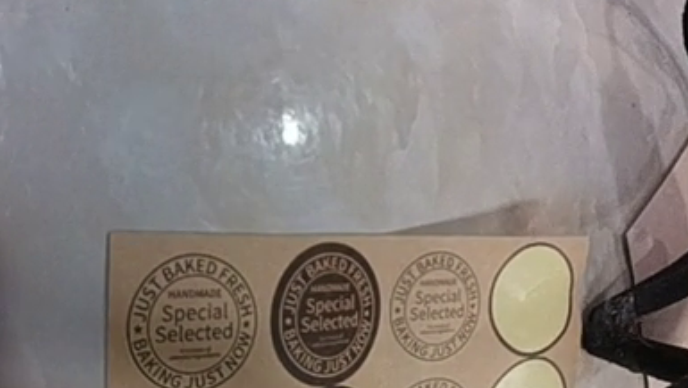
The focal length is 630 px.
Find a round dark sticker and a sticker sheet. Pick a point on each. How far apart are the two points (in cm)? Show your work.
Round dark sticker: pixel (327, 290), depth ≈ 11.7 cm
Sticker sheet: pixel (267, 353), depth ≈ 10.9 cm
Difference in the image plane ≈ 1.5 cm
Depth difference = 11.7 - 10.9 = 0.8 cm
Straight-line distance = √(difference in the image plane² + depth difference²) = √(1.5² + 0.8²) = 1.7 cm
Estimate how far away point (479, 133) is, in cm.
14.8
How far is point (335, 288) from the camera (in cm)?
11.8
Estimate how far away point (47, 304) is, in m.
0.091
